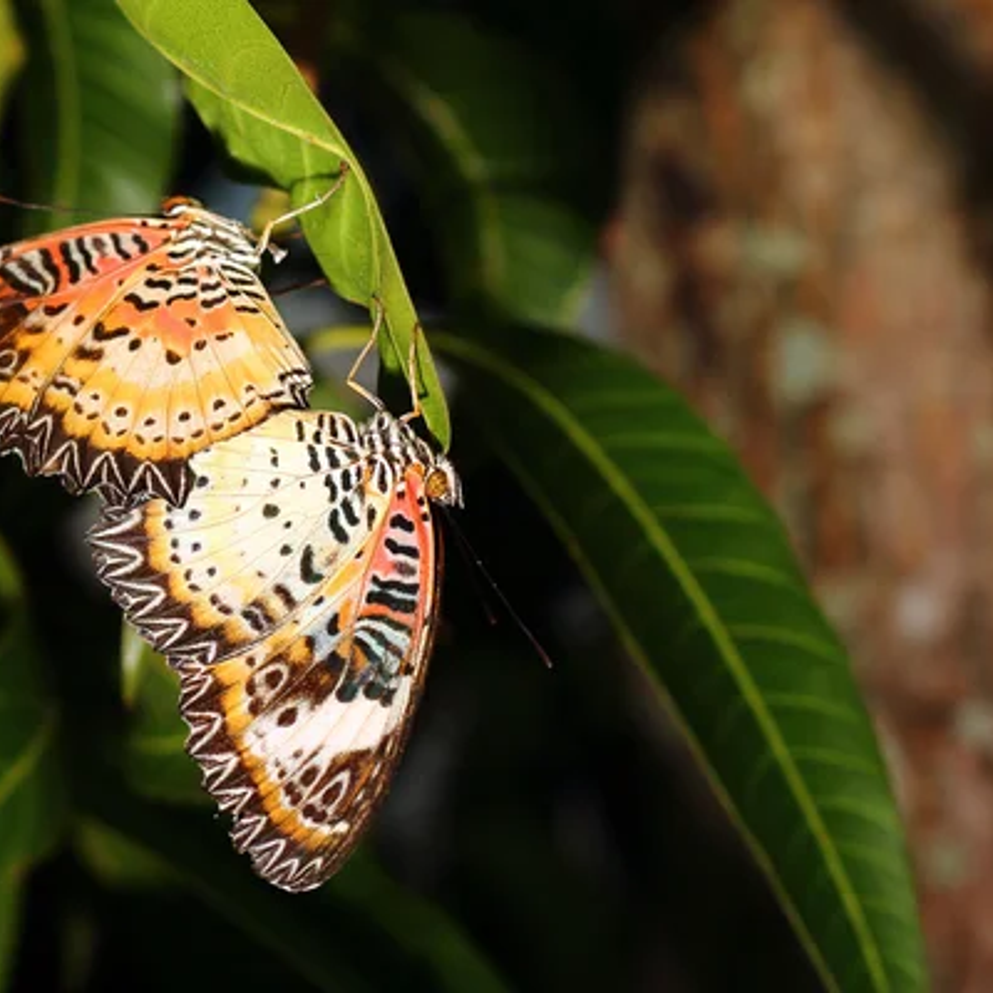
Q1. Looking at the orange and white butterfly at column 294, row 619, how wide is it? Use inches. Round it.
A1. Approx. 1 in

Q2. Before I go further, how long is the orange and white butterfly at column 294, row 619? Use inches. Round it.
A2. Approx. 2 in

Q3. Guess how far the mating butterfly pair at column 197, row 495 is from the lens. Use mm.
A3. Approx. 240 mm

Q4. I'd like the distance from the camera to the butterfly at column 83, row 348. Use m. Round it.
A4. Approx. 0.24 m

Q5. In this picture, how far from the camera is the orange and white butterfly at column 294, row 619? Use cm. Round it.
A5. Approx. 24 cm

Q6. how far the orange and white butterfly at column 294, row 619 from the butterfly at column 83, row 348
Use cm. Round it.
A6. Approx. 3 cm

